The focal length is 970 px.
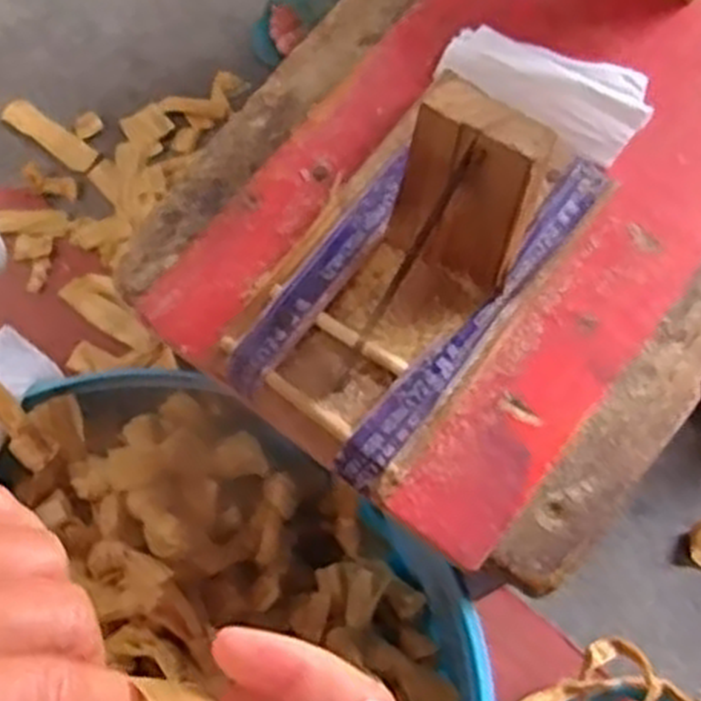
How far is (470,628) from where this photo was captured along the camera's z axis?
440 mm

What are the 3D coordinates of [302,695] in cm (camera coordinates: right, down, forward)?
(-1.3, 9.2, 25.5)

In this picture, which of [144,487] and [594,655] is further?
[594,655]

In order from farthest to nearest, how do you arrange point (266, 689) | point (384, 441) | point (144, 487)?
point (144, 487) > point (384, 441) > point (266, 689)

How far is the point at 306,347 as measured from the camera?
0.363 meters

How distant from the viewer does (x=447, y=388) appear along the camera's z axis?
1.170ft

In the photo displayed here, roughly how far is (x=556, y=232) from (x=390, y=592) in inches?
7.90

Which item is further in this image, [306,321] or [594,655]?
[594,655]

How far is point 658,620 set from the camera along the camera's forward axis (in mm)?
786

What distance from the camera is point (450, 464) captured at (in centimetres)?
37.0

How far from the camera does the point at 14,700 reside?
0.748 ft

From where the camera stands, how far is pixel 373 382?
0.361 meters

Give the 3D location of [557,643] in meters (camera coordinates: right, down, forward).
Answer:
(0.167, 0.237, 0.794)

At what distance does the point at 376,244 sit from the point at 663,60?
16.8 cm

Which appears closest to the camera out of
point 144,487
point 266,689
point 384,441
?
point 266,689

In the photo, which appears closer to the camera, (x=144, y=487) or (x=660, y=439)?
(x=660, y=439)

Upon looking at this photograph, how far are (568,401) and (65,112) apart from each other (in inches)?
27.01

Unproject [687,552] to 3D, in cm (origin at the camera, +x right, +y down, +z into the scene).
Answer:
(27.1, 16.3, 80.0)

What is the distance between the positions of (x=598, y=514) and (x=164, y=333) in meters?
0.184

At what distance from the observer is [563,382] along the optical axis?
0.385 m

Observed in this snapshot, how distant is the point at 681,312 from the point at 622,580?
1.479ft

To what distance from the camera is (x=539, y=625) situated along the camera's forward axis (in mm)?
804

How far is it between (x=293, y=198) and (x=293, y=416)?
0.100 meters
